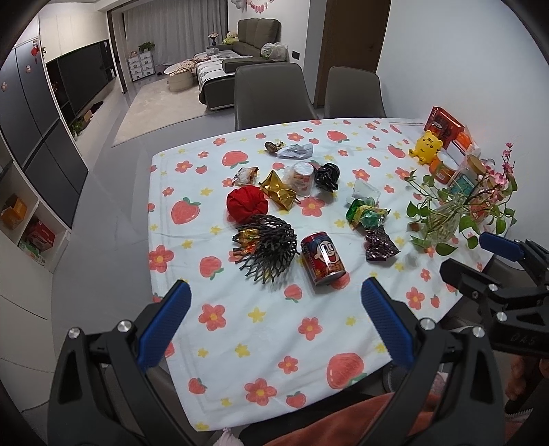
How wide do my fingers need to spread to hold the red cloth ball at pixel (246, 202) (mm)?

84 mm

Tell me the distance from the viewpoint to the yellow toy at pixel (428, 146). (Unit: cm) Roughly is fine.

61 cm

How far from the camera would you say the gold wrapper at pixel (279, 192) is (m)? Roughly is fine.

0.48 m

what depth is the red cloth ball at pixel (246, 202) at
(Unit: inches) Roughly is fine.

17 in

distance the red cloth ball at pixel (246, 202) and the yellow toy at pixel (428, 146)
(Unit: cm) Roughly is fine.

71 cm

